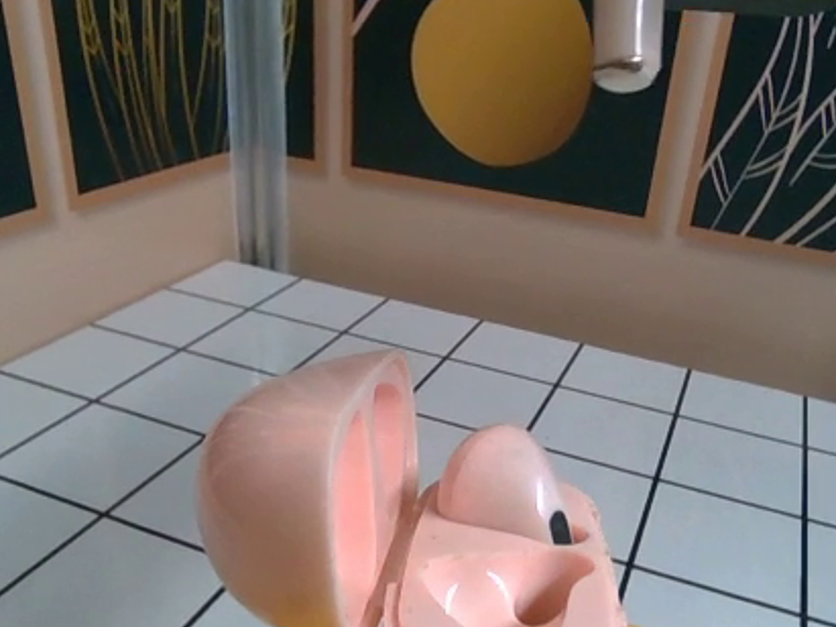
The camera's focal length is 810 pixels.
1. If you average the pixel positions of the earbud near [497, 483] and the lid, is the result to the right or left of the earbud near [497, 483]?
left
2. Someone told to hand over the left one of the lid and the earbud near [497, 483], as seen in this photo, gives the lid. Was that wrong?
no
